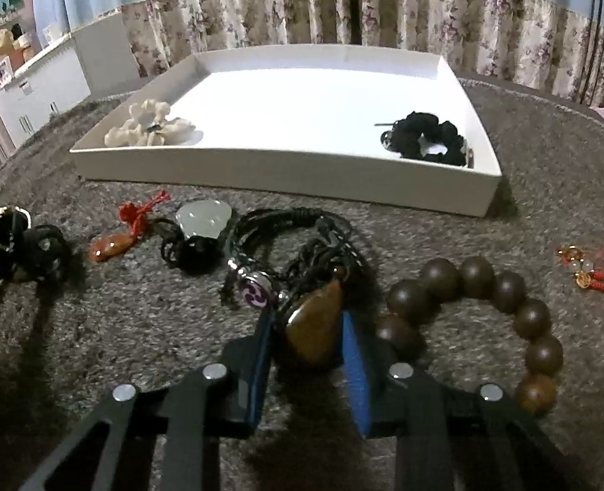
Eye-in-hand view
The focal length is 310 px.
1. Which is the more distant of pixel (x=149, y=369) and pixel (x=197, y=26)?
pixel (x=197, y=26)
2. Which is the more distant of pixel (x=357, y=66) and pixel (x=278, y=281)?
pixel (x=357, y=66)
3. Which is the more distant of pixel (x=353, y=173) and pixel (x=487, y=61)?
pixel (x=487, y=61)
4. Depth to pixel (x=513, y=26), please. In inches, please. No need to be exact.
35
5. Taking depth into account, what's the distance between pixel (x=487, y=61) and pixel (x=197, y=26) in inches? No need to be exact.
57
